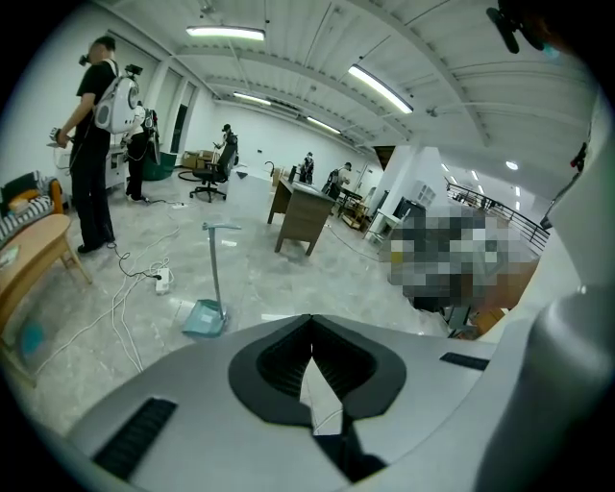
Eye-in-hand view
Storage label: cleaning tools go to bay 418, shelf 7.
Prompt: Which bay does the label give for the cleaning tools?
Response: Bay 418

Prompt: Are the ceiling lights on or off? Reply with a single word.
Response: On

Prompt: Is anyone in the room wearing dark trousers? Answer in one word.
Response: Yes

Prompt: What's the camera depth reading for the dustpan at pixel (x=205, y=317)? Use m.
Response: 0.74

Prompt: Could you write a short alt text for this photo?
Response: A fisheye view of a bright white workspace with people, desks, an office chair and cables across a shiny tiled floor.

